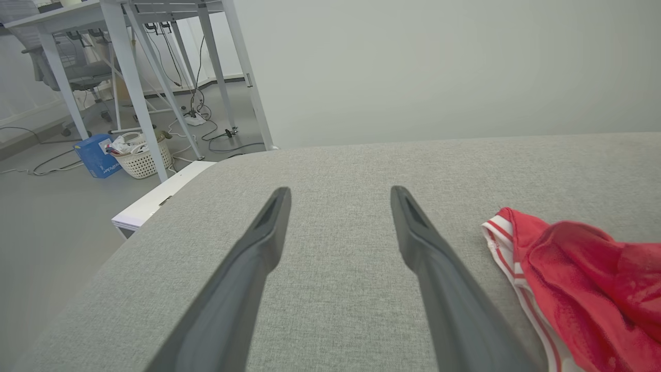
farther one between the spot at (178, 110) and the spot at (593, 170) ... The spot at (178, 110).
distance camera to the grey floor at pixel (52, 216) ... 46.8in.
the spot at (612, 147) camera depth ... 13.2in.
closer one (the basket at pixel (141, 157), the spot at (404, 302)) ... The spot at (404, 302).
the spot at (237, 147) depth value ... 57.7in.
